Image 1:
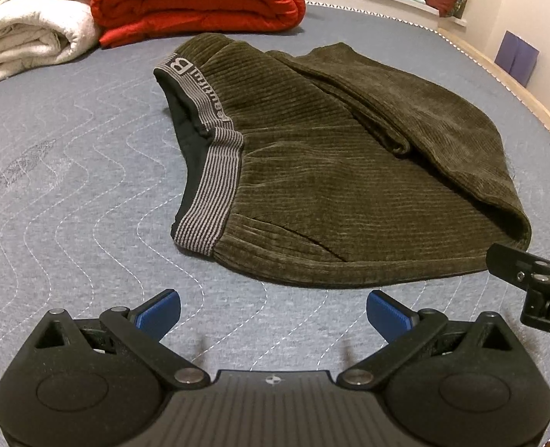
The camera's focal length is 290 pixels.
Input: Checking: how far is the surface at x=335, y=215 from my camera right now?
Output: 27.6 centimetres
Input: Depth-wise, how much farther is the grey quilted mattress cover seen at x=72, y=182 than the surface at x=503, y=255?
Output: 17.1 centimetres
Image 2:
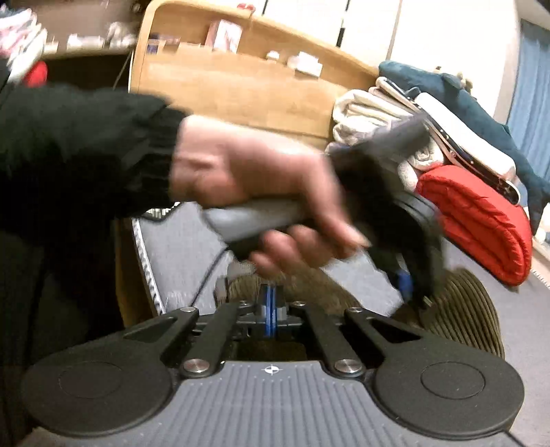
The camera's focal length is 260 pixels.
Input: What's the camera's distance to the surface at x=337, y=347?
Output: 6.5 centimetres
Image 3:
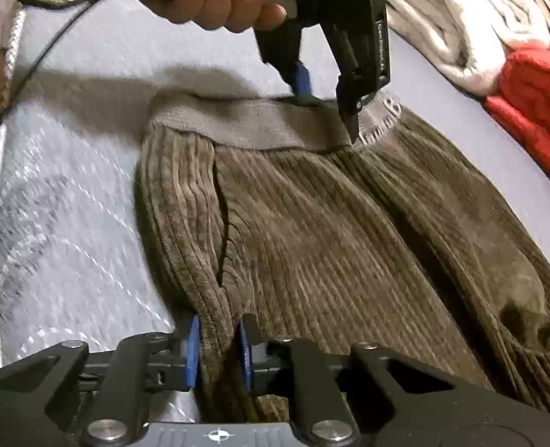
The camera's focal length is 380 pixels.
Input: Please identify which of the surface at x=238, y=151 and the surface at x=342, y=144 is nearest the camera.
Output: the surface at x=238, y=151
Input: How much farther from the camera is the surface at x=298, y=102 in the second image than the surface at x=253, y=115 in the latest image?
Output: 86.9 centimetres
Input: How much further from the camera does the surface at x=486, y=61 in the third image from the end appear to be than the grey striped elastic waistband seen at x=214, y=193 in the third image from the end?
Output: 55.6 centimetres
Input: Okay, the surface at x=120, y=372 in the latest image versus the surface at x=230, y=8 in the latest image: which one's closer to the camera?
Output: the surface at x=120, y=372 in the latest image
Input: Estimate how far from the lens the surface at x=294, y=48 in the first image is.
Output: 59.9 centimetres
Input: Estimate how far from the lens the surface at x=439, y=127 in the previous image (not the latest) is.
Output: 88.8 centimetres
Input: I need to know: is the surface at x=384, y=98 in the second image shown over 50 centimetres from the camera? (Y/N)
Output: Y
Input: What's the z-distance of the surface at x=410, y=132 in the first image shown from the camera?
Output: 33.3 centimetres
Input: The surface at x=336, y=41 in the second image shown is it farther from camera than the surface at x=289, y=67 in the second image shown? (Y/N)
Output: Y
